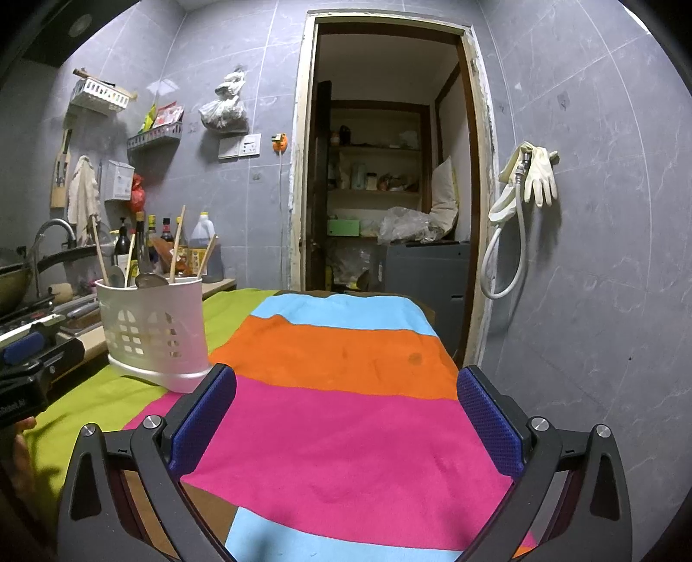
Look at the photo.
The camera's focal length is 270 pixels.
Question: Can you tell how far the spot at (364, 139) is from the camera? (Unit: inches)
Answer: 79.0 inches

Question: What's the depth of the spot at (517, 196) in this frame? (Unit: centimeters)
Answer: 68.2 centimeters

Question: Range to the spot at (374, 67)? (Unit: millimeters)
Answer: 1538 millimeters

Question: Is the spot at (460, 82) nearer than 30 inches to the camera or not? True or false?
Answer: False

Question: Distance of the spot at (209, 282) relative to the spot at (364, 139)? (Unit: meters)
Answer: 1.817 meters

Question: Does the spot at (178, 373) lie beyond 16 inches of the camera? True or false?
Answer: False

